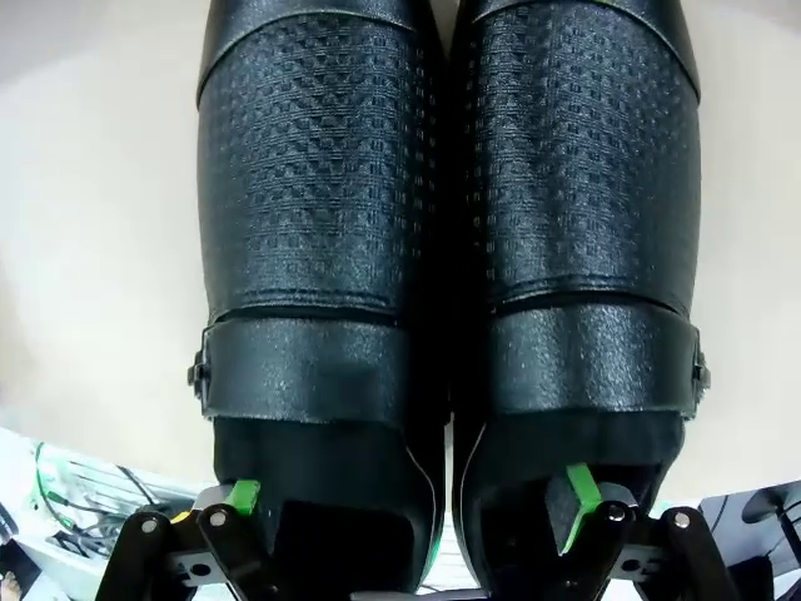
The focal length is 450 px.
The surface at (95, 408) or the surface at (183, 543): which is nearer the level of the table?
The surface at (95, 408).
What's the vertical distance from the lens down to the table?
0.164 meters.
